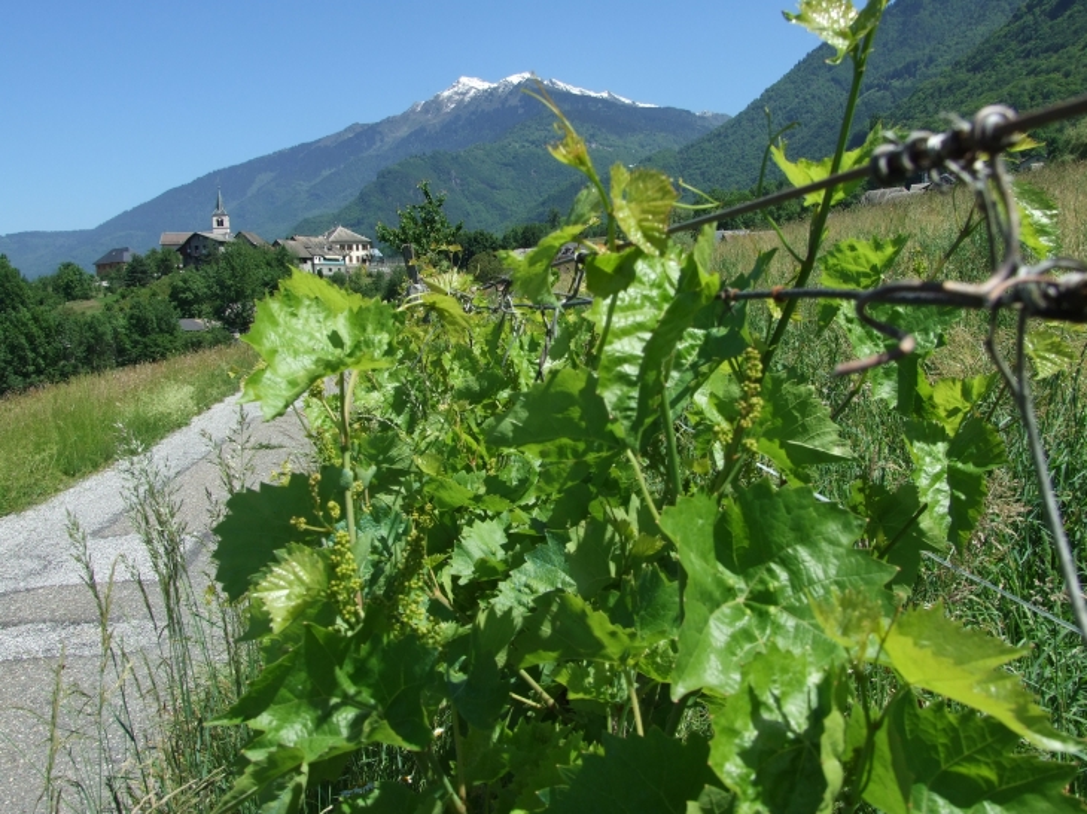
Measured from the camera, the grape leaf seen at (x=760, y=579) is 0.566 m away.
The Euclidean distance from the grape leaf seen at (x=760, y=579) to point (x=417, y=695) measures 0.200 m.
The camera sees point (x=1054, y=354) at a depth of 0.570 m.
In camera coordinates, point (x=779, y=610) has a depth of 0.565 m.
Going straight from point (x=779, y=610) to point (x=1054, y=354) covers 0.209 m.
